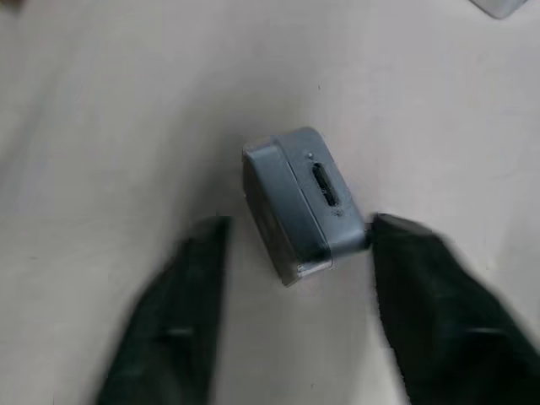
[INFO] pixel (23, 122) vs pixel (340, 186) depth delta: 3.0 cm
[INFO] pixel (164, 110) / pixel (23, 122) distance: 5.4 cm
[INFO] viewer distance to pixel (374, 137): 14.3 cm
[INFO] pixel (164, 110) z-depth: 13.7 cm
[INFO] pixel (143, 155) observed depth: 12.9 cm
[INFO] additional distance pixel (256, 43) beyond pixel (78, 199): 3.6 cm
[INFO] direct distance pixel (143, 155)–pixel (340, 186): 7.7 cm
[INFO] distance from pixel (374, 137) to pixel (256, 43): 7.0 cm
